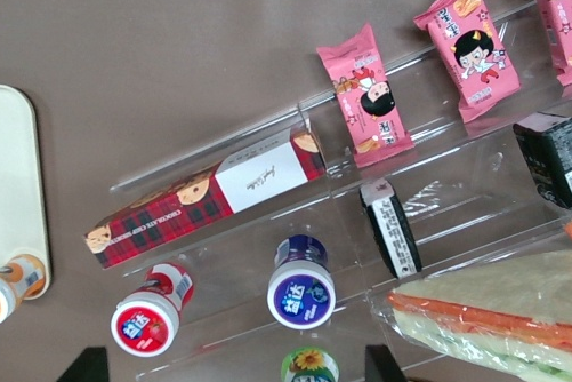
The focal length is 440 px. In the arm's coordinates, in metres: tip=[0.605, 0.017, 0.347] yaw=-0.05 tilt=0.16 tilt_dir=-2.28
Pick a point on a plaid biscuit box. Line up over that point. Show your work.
Plaid biscuit box: at (201, 197)
Where the gripper would land: (286, 187)
Gap right in the picture ~ -0.077 m
Gap up in the picture ~ -0.009 m
Picture right, in the arm's axes = (cos(yaw), sin(yaw)) = (cos(-0.05), sin(-0.05)) = (0.999, -0.050)
Picture up, in the arm's axes = (-sin(yaw), cos(yaw)) = (0.050, 0.999)
Move = gap right * picture right + gap up * picture up = -0.077 * (0.999, -0.050) + (-0.009) * (0.050, 0.999) = (-0.077, -0.005) m
Target = tip + move = (0.605, 0.017) + (-0.077, -0.005) = (0.528, 0.012) m
Length of the move = sqrt((-0.077)**2 + (-0.005)**2) = 0.077 m
Lined up before moving (within 0.02 m)? 0.077 >= 0.02, so no
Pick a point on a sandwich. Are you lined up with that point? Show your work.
Sandwich: at (504, 326)
Where the gripper would land: (286, 187)
Gap right in the picture ~ 0.153 m
Gap up in the picture ~ -0.069 m
Picture right, in the arm's axes = (cos(yaw), sin(yaw)) = (cos(-0.05), sin(-0.05)) = (0.999, -0.050)
Picture up, in the arm's axes = (-sin(yaw), cos(yaw)) = (0.050, 0.999)
Move = gap right * picture right + gap up * picture up = 0.153 * (0.999, -0.050) + (-0.069) * (0.050, 0.999) = (0.149, -0.077) m
Target = tip + move = (0.605, 0.017) + (0.149, -0.077) = (0.754, -0.060) m
Length of the move = sqrt(0.149**2 + (-0.077)**2) = 0.168 m
Lined up (within 0.02 m)? 0.168 >= 0.02, so no
